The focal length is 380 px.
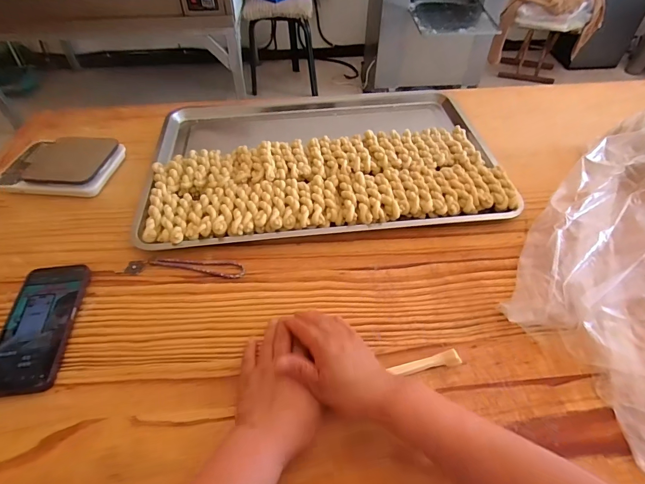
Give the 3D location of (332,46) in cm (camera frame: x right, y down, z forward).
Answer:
(5.2, -98.4, 193.1)

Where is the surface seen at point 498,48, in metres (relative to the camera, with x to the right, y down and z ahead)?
(0.760, -0.833, 1.650)

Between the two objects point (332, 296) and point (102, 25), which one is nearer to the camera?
point (332, 296)

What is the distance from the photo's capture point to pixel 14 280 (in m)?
0.489

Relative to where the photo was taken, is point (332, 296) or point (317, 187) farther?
point (317, 187)

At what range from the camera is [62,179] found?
567mm

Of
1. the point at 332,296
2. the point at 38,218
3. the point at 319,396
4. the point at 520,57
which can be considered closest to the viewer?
the point at 319,396

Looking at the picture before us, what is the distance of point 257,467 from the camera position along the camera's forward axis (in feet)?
0.973

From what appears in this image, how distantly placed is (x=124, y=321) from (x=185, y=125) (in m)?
0.405

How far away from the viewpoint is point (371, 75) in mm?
1716

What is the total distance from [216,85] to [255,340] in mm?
2101

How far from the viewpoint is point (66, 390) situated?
403 mm

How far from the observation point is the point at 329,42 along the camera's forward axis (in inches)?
75.59

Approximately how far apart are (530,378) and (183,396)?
0.368 m

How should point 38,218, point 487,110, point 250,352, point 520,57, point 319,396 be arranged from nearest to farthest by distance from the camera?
point 319,396 → point 250,352 → point 38,218 → point 487,110 → point 520,57

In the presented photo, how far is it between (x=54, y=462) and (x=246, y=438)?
0.200 metres

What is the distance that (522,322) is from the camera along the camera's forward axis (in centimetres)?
43.7

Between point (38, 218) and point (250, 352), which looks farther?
point (38, 218)

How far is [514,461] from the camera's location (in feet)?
0.944

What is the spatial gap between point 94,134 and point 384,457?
2.280 feet

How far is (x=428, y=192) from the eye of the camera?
0.558 m

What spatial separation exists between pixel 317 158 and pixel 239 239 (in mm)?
185

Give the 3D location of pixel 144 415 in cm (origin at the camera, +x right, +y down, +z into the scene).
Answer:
(-18.0, 17.5, 38.7)
